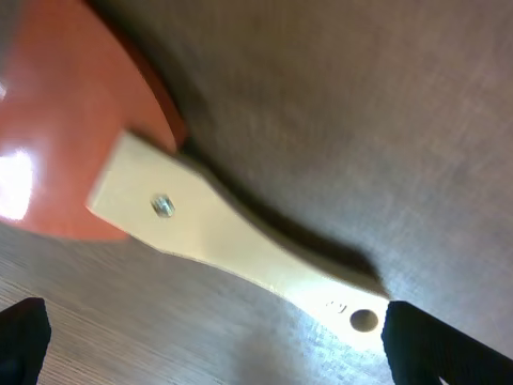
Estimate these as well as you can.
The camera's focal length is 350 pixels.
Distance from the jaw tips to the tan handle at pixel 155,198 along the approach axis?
1.6in
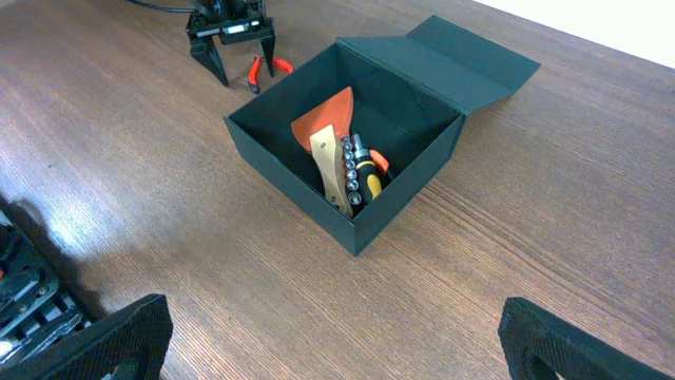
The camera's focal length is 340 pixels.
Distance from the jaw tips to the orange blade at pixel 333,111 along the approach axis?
14.3in
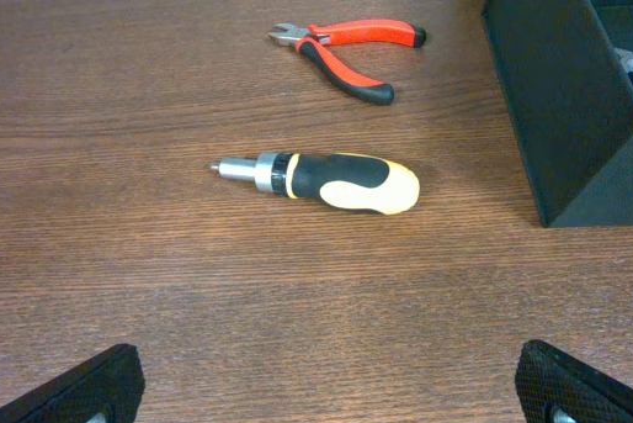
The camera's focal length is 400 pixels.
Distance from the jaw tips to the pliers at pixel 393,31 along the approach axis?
9.3in
